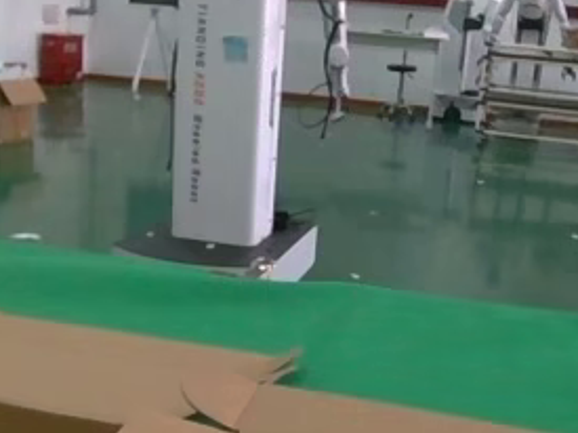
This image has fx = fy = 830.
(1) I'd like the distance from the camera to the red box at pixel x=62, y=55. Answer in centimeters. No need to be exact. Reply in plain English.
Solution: The distance from the camera to the red box at pixel x=62, y=55 is 667 centimetres.
